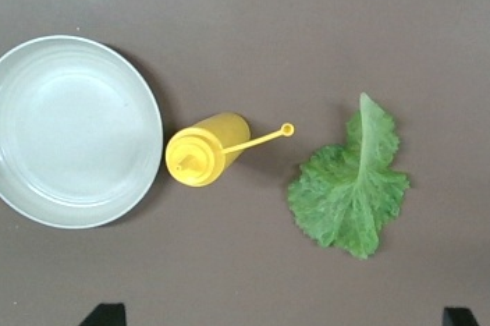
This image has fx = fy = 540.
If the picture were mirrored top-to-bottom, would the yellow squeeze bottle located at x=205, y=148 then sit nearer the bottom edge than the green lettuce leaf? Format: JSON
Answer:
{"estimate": "yes"}
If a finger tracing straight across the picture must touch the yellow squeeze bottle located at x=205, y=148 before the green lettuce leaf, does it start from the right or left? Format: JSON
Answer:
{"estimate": "left"}
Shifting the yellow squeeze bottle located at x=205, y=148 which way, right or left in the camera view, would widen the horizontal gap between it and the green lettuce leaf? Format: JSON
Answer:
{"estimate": "left"}
